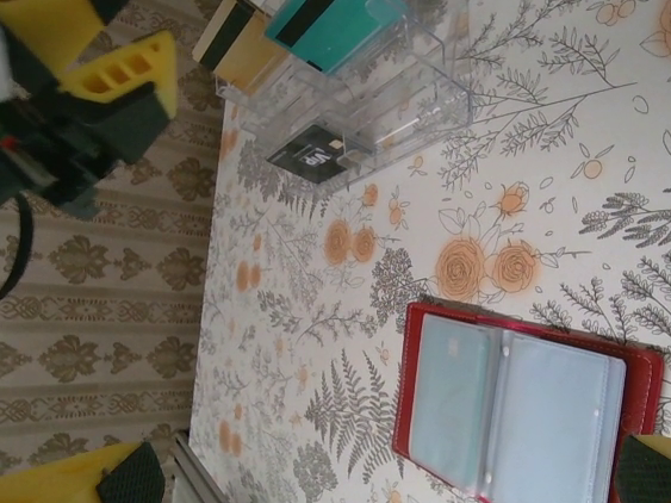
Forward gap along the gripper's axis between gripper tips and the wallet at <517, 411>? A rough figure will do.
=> Around 121 millimetres forward.
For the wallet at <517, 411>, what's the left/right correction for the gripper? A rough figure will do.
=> Approximately 69 millimetres to the right.
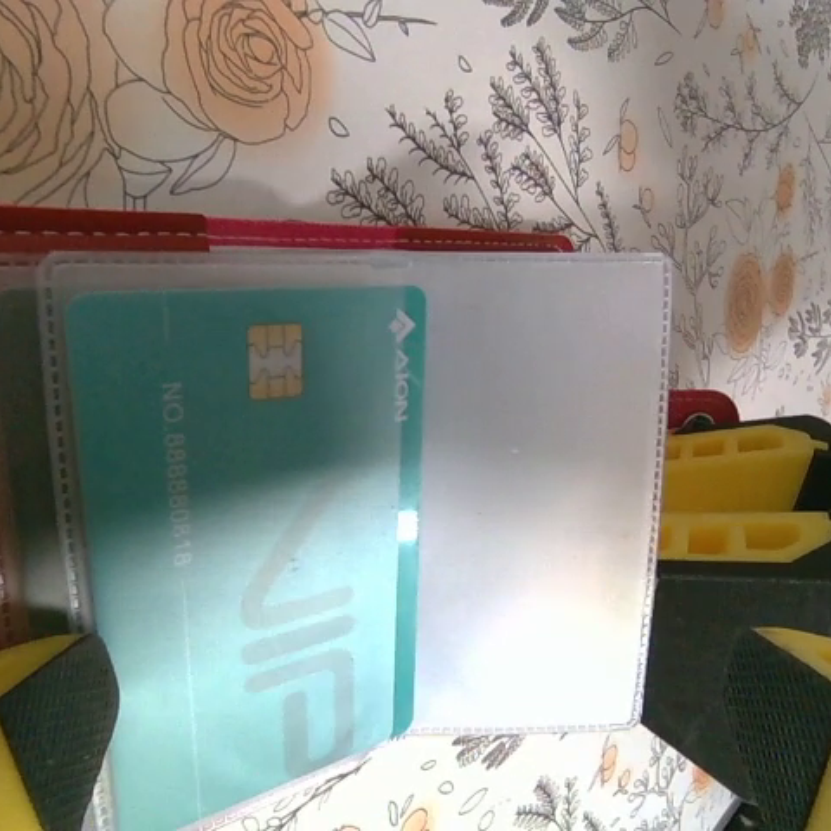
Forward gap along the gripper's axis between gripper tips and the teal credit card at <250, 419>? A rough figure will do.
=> Around 16 millimetres forward.
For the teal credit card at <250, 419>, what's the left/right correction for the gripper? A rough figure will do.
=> Approximately 24 millimetres to the left.
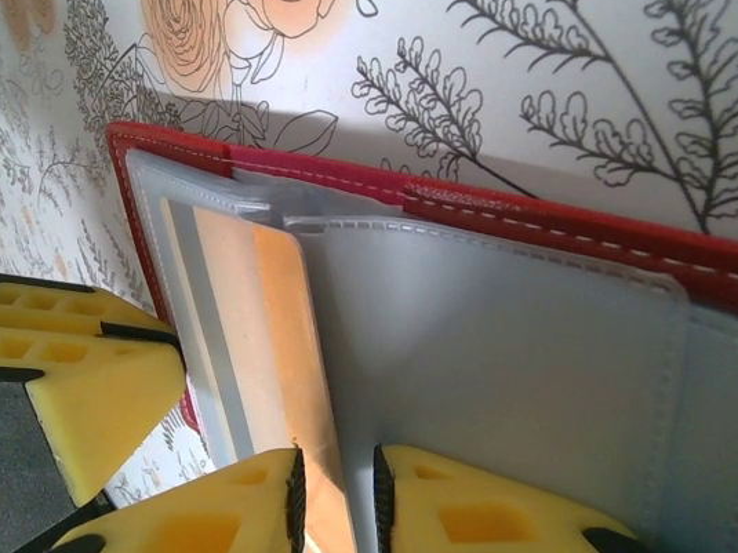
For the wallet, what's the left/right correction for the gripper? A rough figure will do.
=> Approximately 27 millimetres to the right.
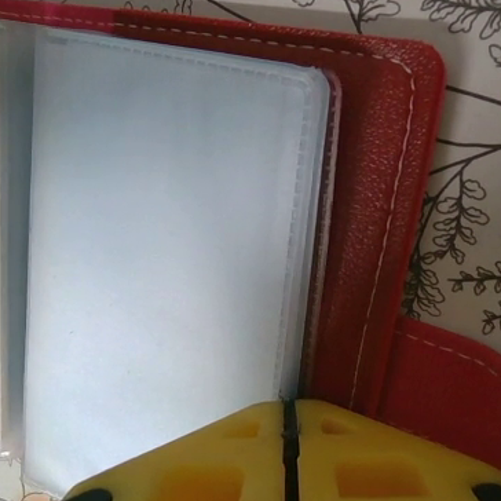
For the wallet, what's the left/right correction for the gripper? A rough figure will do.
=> Approximately 21 millimetres to the right.
